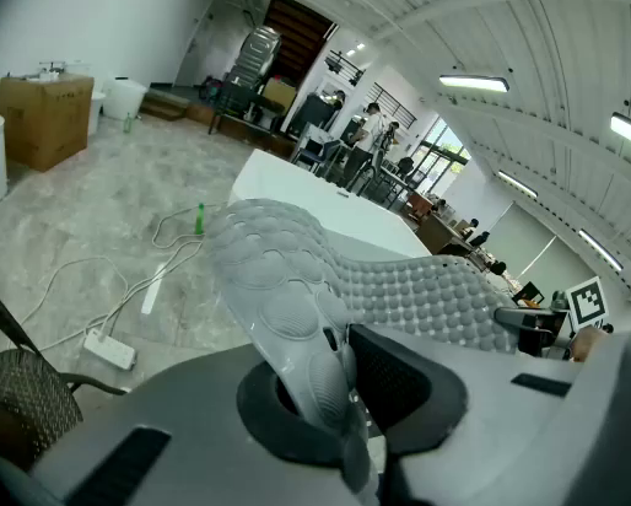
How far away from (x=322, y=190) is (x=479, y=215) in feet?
19.603

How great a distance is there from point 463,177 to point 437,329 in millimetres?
6868

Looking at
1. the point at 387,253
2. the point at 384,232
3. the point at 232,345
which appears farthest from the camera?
the point at 384,232

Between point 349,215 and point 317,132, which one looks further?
point 317,132

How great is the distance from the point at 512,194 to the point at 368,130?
503.0 cm

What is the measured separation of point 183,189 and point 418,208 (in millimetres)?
4950

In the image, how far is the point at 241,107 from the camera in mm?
2564

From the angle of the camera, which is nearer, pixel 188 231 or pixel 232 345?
pixel 232 345

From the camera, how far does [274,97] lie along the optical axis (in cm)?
251.6

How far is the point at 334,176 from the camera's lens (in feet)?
12.124

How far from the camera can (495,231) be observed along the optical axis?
13.350ft

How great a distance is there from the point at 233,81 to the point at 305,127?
1.452 metres

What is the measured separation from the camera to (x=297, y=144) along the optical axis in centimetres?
301.2

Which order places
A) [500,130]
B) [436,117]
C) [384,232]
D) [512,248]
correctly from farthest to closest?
[436,117] > [512,248] > [500,130] > [384,232]

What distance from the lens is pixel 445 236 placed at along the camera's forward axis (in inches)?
76.33

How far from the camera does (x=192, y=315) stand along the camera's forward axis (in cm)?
80.9

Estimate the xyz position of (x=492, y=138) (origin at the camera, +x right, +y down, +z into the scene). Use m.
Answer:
(3.721, -2.415, 2.399)

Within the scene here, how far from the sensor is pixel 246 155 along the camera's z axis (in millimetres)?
2521

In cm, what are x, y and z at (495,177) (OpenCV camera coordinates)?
(547.7, -224.7, 379.9)

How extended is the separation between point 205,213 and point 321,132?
2.374 metres

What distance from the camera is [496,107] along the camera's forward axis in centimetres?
154.1

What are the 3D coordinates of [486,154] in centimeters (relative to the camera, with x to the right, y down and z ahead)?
(428.5, -246.5, 308.1)

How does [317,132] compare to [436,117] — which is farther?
[436,117]
